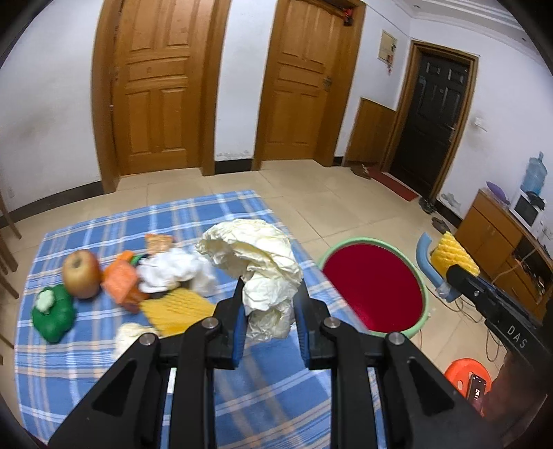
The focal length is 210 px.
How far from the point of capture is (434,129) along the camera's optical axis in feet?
6.018

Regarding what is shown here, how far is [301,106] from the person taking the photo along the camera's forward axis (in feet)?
6.269

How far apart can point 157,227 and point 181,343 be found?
343 mm

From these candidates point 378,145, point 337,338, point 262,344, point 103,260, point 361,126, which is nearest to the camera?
point 337,338

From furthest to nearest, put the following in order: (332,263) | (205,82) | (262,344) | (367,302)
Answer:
(205,82) → (367,302) → (332,263) → (262,344)

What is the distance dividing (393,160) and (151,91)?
9.804 ft

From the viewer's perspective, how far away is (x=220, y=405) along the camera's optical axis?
0.507ft

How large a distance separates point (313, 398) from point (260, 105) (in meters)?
1.816

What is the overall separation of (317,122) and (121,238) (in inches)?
90.28

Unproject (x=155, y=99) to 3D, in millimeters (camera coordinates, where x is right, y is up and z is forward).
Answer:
(-968, 1046, 1300)

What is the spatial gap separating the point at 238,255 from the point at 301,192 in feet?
5.477

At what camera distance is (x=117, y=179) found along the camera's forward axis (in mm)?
1466

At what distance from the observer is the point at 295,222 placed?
137.8 centimetres

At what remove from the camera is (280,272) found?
0.311 ft

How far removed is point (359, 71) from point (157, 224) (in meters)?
2.354

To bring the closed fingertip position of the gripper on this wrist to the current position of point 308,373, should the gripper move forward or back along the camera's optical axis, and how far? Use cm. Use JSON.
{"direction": "forward", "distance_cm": 6.7}

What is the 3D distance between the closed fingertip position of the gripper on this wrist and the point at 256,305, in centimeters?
4.3

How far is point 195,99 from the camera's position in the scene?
142.9cm

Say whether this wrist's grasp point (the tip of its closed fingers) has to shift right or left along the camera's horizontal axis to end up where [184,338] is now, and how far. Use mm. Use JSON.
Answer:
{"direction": "left", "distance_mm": 32}

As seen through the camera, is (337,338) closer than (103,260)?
Yes

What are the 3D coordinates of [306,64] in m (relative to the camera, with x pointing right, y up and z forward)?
(0.315, 1.604, 1.604)

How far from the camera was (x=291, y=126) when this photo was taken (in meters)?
2.026

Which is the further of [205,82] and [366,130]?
[366,130]

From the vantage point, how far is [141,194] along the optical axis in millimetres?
1384

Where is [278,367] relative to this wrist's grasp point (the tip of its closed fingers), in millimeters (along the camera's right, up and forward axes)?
(5, -121, 70)

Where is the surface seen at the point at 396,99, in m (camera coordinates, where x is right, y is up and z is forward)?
(1.604, 1.685, 2.055)
